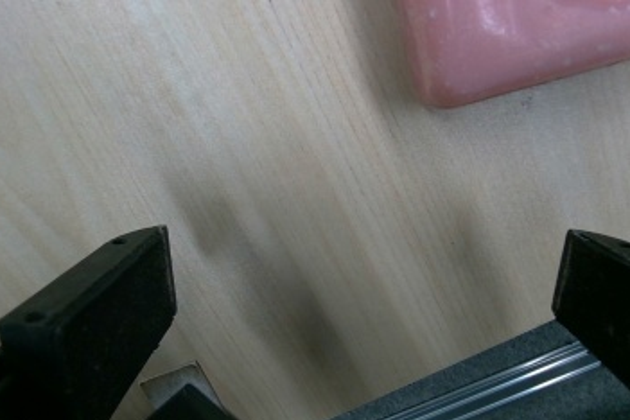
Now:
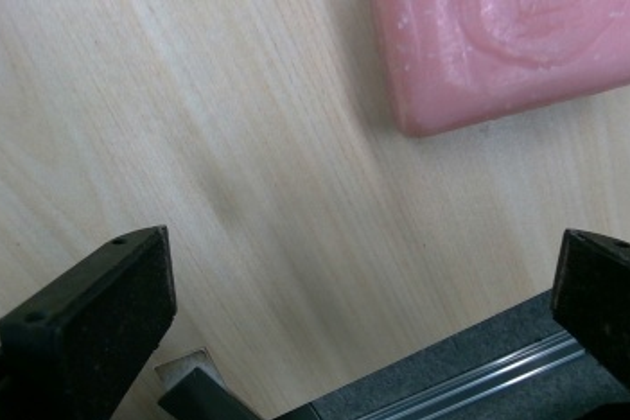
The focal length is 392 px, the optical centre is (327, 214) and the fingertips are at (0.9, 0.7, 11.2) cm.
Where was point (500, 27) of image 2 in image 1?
out of view
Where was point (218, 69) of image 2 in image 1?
[202, 32]
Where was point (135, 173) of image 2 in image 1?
[111, 159]
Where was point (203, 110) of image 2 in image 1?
[187, 83]
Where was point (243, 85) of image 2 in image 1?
[232, 52]
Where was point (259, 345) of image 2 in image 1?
[258, 361]
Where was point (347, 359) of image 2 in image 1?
[361, 377]
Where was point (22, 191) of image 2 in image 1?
out of view
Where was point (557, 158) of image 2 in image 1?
[618, 137]
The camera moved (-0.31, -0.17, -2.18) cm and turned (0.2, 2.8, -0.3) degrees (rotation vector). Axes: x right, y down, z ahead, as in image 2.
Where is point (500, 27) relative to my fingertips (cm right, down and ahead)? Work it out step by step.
Same point in image 1: out of view, so can't triangulate
Estimated depth ≈ 9.6 cm
Right of the camera = (x - centre x) * depth / focal length = (500 - 327) * 9.6 / 392 = 4.2 cm
Down from the camera = (y - centre y) * depth / focal length = (27 - 214) * 9.6 / 392 = -4.6 cm
Offset = (right, down, depth) - fingertips = (4.2, -4.6, 9.6) - (0.9, 0.7, 11.2) = (3.3, -5.3, -1.6) cm
Between the fingers? no
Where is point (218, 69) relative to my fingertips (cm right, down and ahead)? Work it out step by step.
Same point in image 1: (202, 32)
Lens distortion: small
Without the rotation = (202, 32) rotated by (-0.2, -2.8, 0.3) degrees = (182, 30)
Parallax in y = 30 - 69 = -39 px
Pixels from centre = 30 - 214 = -184 px
Depth = (focal length * move down - pixels from centre * move ahead) / parallax = (392 * (-0.17) - (-184) * (-2.18)) / (-39) = (-66.64 - 401.12) / (-39) = -467.76 / (-39) = 12.0 cm
Right of the camera = (x - centre x) * depth / focal length = (218 - 327) * 12.0 / 392 = -3.3 cm
Down from the camera = (y - centre y) * depth / focal length = (69 - 214) * 12.0 / 392 = -4.4 cm
Offset = (right, down, depth) - fingertips = (-3.3, -4.4, 12.0) - (0.9, 0.7, 11.2) = (-4.2, -5.1, 0.8) cm
Between the fingers? no
